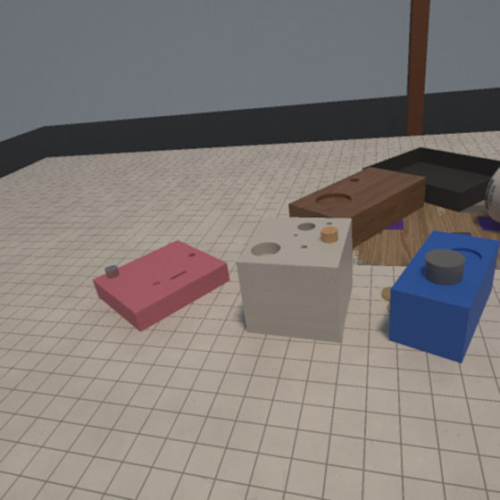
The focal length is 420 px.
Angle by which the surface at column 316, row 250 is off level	0°
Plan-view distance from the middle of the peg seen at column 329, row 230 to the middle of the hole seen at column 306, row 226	36 millimetres
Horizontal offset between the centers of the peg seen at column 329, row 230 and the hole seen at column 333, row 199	176 millimetres
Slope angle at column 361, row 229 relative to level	90°
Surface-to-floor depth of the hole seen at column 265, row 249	12 millimetres
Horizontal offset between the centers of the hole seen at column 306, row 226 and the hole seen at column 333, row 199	150 millimetres
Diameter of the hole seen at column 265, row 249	27 millimetres
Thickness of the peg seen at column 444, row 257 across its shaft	29 millimetres
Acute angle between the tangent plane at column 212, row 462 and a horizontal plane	0°
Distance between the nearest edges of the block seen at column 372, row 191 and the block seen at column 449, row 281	98 millimetres
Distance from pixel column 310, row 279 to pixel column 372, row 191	252 millimetres
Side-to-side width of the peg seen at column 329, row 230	15 millimetres
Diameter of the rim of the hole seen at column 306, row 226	17 millimetres
